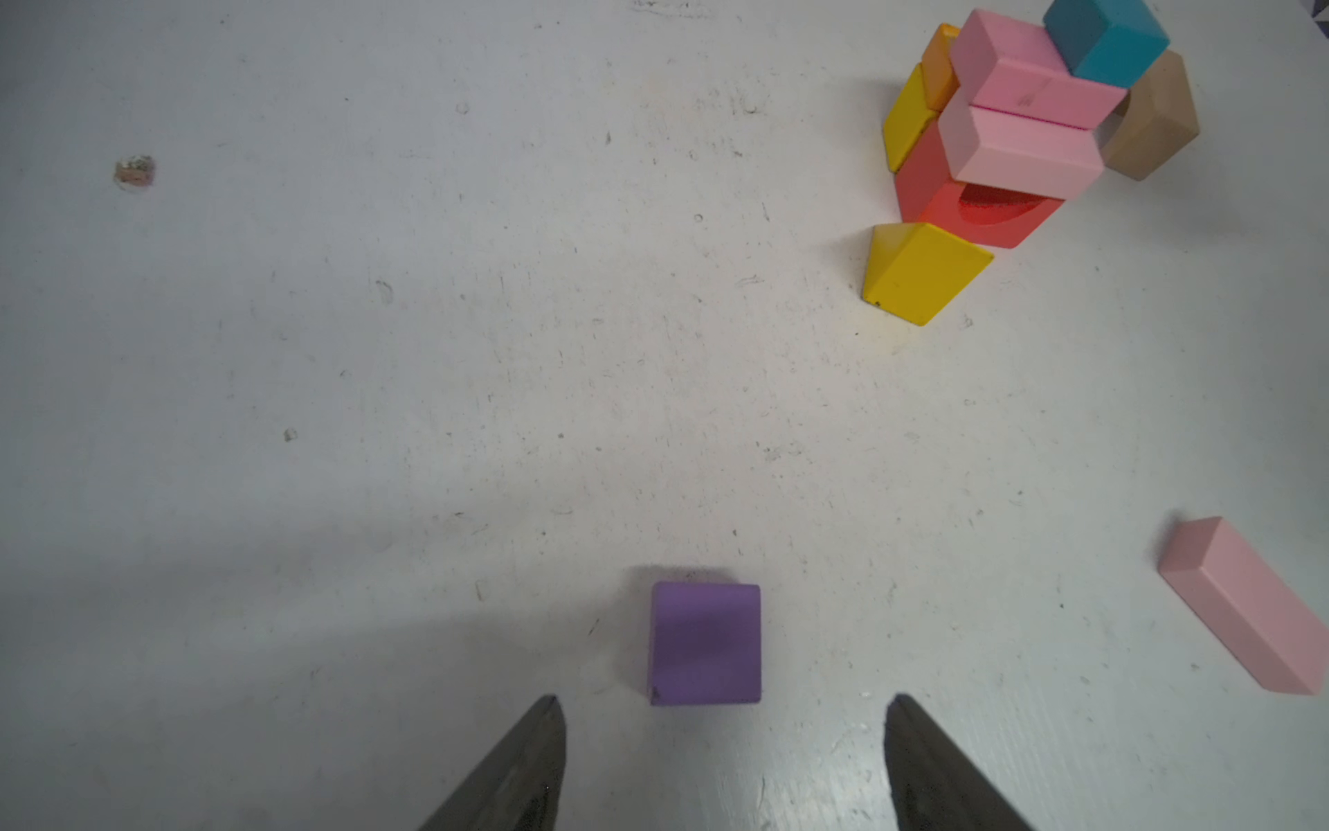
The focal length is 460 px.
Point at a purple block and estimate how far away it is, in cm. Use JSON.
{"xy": [703, 615], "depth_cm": 12.8}
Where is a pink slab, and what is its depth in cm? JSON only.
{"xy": [1013, 73], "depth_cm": 16.7}
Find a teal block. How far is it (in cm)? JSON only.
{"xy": [1109, 39], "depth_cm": 15.9}
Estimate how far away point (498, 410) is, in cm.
14.6
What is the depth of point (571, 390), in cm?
15.3
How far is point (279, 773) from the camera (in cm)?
10.8
